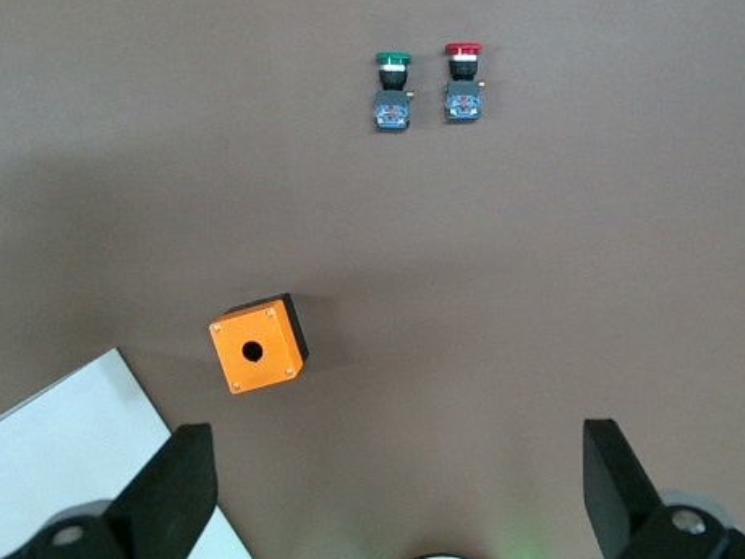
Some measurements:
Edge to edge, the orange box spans 8.4cm.
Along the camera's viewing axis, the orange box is 64.1cm out.
